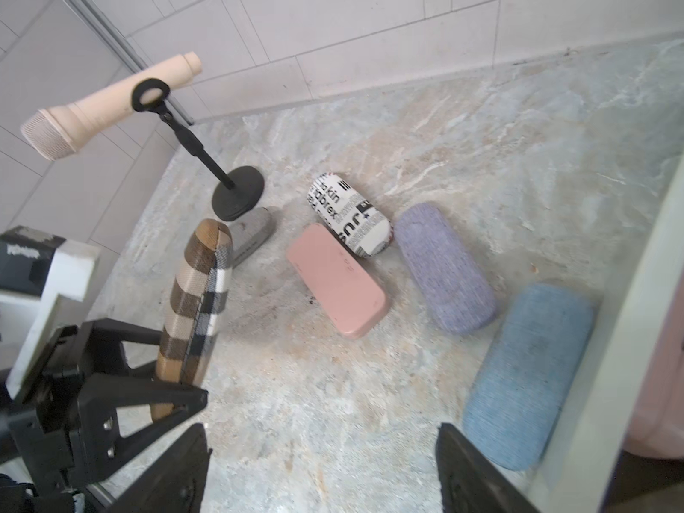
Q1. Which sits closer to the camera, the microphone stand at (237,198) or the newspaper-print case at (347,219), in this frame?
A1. newspaper-print case

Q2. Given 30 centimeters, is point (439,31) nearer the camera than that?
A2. no

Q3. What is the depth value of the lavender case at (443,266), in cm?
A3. 33.1

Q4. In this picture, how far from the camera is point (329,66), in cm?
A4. 54.6

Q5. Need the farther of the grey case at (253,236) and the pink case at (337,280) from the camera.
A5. grey case

